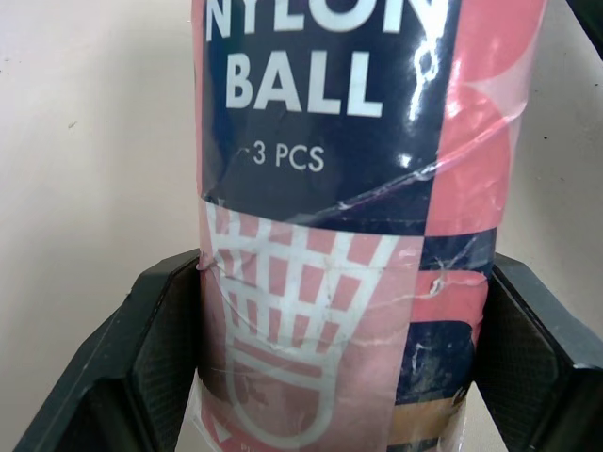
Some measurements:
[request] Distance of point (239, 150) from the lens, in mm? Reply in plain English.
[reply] In this image, the depth of point (239, 150) is roughly 63 millimetres.
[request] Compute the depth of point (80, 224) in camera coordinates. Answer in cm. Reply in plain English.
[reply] Point (80, 224) is at a depth of 14.5 centimetres.
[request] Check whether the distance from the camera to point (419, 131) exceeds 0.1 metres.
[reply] No.
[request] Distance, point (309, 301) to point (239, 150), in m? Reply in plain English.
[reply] Between point (309, 301) and point (239, 150), the distance is 0.028 metres.
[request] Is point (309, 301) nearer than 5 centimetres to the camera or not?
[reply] No.
